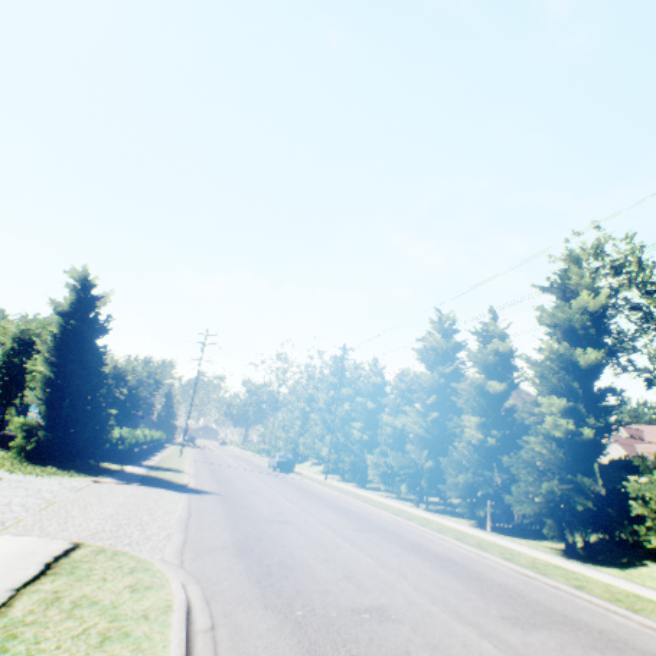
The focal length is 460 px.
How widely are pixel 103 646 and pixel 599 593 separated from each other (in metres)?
10.8

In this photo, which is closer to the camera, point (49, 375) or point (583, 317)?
point (583, 317)

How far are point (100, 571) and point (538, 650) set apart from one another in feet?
22.1

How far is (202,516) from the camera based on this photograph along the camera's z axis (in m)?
13.6

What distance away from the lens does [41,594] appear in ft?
19.5

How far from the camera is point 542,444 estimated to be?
1740 centimetres

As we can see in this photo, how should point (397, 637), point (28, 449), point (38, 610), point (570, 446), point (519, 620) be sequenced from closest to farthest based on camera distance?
point (38, 610), point (397, 637), point (519, 620), point (570, 446), point (28, 449)

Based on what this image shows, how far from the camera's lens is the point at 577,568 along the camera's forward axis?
13398mm

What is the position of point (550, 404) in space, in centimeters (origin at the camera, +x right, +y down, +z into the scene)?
(851, 298, 1743)

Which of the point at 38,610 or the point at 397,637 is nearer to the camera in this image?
the point at 38,610

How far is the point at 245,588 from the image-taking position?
25.0ft

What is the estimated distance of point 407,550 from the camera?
13.1 meters

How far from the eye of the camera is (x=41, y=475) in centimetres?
1760

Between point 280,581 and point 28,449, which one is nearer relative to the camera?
point 280,581

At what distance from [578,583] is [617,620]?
2.61m

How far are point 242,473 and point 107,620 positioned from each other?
29.2 m

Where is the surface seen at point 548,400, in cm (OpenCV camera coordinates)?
(836, 279, 1724)

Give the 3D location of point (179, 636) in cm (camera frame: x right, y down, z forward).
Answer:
(-171, 358, 527)

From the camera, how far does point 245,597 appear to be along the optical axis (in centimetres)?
722

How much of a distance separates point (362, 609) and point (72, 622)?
428cm

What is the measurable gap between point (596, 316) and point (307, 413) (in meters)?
44.2

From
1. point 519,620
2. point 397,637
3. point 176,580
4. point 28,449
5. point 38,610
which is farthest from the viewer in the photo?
point 28,449

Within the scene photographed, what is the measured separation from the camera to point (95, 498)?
1412 cm
